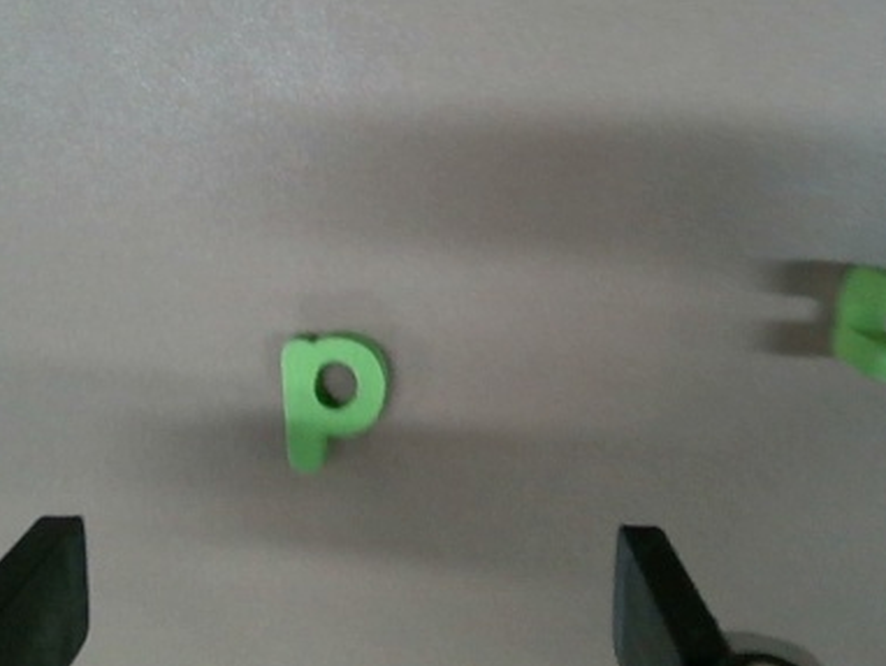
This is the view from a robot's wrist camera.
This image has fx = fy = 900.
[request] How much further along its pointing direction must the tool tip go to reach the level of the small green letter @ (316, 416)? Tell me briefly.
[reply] Estimated 57 millimetres.
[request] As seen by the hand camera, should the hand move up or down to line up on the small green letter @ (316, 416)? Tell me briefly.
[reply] Up, toward the small green letter @ (316, 416).
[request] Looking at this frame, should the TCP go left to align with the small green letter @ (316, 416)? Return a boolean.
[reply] True
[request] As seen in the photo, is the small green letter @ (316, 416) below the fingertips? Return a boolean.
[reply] False.
